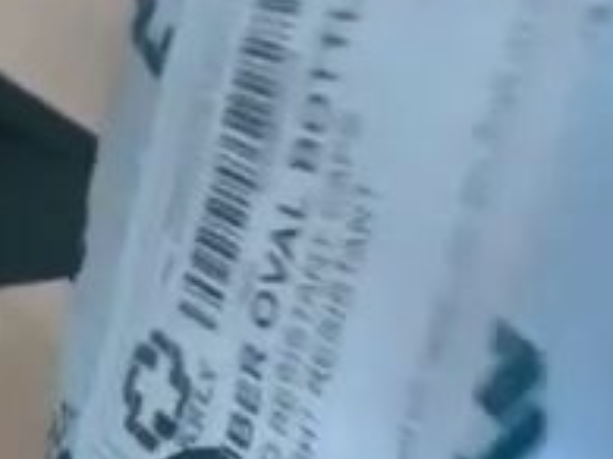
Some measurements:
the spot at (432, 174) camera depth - 118 mm.
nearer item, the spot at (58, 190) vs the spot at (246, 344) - The spot at (246, 344).
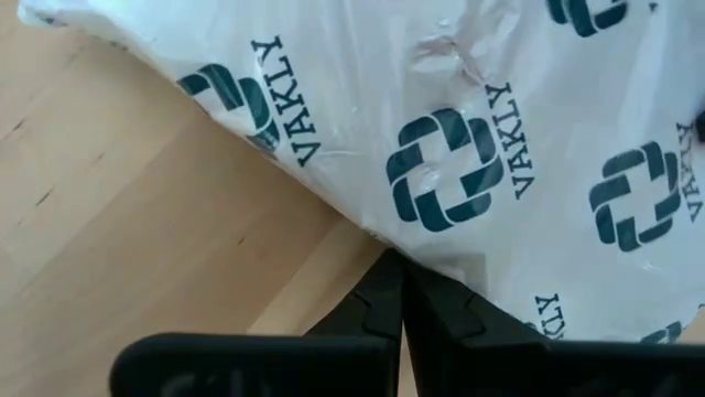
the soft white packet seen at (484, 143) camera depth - 88 mm.
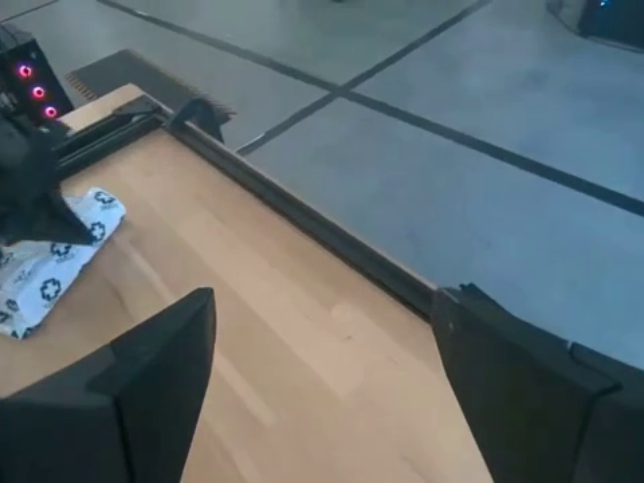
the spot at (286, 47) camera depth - 2675 mm.
